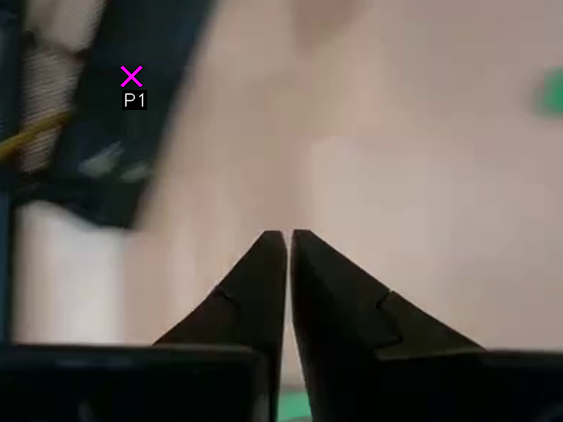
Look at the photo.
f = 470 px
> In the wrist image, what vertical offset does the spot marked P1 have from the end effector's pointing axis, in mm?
Up by 8 millimetres
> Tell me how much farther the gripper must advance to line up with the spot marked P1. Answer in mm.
About 209 millimetres
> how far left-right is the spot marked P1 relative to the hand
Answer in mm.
Left by 84 millimetres
